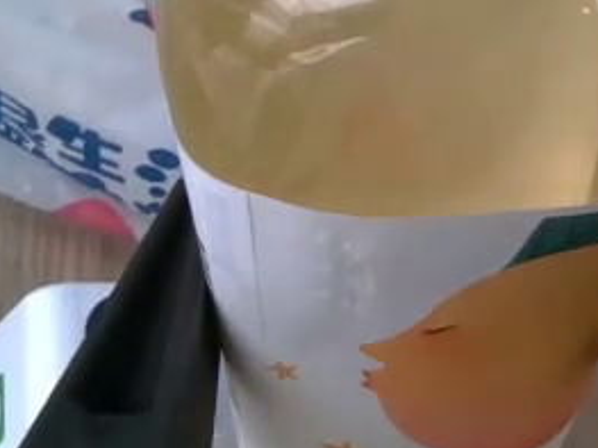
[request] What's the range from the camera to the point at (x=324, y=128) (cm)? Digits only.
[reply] 7.4
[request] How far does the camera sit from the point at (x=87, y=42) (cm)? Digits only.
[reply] 19.5
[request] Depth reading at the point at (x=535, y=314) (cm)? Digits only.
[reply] 8.6
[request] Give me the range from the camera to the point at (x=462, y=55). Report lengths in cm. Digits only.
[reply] 7.2
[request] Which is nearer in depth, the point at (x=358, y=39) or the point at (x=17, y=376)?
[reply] point at (x=358, y=39)
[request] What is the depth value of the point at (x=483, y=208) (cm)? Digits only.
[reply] 7.4
